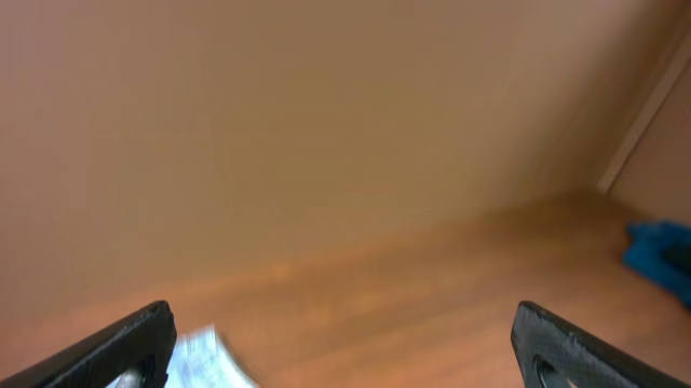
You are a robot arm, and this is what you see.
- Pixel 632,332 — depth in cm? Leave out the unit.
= 59.2
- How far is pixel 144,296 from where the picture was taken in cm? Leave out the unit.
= 65.5
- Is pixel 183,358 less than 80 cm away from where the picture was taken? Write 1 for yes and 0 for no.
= 1
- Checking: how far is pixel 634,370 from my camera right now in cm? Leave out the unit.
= 6.0
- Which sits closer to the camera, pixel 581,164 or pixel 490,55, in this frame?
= pixel 490,55
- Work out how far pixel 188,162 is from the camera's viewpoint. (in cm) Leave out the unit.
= 55.3
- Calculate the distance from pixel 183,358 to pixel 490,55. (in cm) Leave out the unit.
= 72.3
